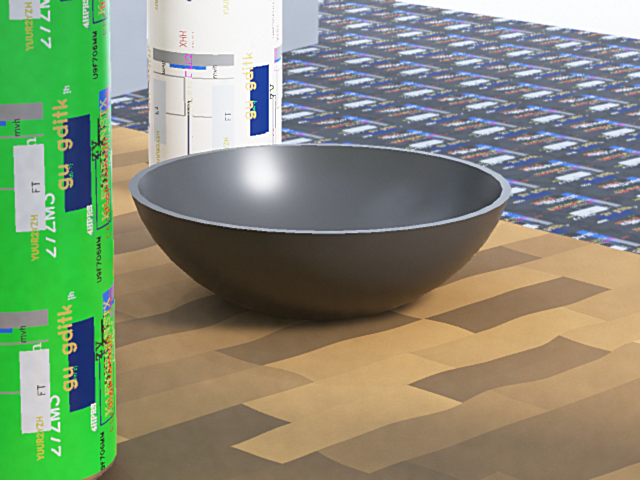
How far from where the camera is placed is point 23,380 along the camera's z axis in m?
0.514

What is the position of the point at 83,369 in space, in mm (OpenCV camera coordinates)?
(-59, 32, 522)

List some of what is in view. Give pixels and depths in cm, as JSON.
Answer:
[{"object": "bowl", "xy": [319, 203], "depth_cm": 74.9}]

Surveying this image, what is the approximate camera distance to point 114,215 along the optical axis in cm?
80.7

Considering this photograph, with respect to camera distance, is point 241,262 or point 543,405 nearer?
point 543,405

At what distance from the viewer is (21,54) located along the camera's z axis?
19.41 inches

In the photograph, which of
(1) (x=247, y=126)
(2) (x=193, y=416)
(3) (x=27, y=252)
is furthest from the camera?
(1) (x=247, y=126)

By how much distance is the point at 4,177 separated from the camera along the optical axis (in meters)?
0.500

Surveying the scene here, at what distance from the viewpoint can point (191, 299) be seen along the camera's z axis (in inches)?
27.54

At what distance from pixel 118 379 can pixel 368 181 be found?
0.536ft

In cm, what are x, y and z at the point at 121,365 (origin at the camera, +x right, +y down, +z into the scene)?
(-6.0, 3.8, 63.2)

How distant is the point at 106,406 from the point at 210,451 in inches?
1.61

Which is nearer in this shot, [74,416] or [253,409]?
[74,416]

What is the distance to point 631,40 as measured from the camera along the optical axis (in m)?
5.995

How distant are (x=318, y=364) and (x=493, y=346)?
0.190 feet

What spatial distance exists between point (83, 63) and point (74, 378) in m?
0.079

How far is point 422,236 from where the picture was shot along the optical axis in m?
0.645

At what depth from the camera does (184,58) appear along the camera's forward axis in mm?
807
